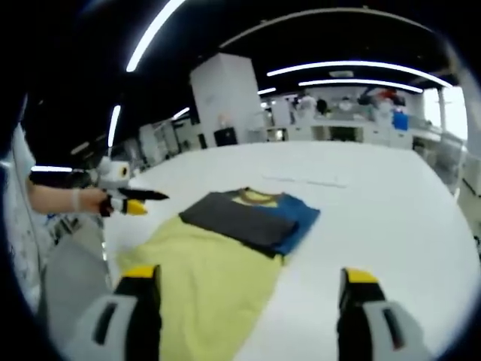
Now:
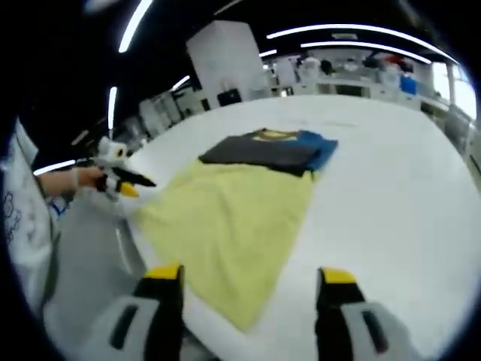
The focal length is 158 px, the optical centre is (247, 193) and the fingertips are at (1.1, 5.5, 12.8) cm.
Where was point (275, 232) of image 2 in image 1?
[235, 320]
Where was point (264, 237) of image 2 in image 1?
[224, 323]
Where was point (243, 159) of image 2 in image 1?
[219, 229]
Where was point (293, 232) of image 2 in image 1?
[252, 323]
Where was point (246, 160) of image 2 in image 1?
[221, 231]
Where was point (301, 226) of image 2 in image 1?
[260, 317]
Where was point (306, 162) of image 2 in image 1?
[277, 243]
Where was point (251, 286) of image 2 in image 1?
out of view
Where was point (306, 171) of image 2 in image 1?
[277, 254]
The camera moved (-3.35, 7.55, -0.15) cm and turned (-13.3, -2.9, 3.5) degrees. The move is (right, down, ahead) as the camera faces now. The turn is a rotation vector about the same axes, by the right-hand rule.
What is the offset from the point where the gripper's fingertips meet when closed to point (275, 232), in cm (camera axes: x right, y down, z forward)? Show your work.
In image 1: (235, 320)
Lens distortion: too large to triangulate
Depth by eye ≈ 19.1 cm
Right of the camera = (x - centre x) * depth / focal length = (275 - 247) * 19.1 / 158 = 3.4 cm
Down from the camera = (y - centre y) * depth / focal length = (232 - 193) * 19.1 / 158 = 4.7 cm
From the fingertips = (right, down, depth) - fingertips = (3.4, 4.7, 19.1) - (1.1, 5.5, 12.8) = (2.3, -0.8, 6.3) cm
Is that point where the fingertips would close? no
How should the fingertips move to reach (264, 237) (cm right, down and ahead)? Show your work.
In image 1: (224, 323)
Lens distortion: too large to triangulate
Depth by eye ≈ 19.0 cm
Right of the camera = (x - centre x) * depth / focal length = (264 - 247) * 19.0 / 158 = 2.0 cm
Down from the camera = (y - centre y) * depth / focal length = (237 - 193) * 19.0 / 158 = 5.3 cm
From the fingertips = (right, down, depth) - fingertips = (2.0, 5.3, 19.0) - (1.1, 5.5, 12.8) = (0.9, -0.2, 6.2) cm
Is that point where the fingertips would close? no
